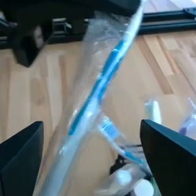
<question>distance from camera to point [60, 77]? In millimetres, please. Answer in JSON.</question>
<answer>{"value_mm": 455}</answer>
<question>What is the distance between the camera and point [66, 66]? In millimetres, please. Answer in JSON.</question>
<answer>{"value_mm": 477}</answer>
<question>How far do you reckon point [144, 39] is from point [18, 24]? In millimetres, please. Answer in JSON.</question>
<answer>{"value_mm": 458}</answer>
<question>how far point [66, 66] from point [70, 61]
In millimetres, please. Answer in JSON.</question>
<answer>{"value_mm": 18}</answer>
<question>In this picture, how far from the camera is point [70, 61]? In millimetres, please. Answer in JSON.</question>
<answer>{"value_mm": 487}</answer>
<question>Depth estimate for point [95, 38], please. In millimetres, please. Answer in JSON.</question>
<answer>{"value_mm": 132}</answer>
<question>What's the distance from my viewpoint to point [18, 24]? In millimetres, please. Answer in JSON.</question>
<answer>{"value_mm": 141}</answer>
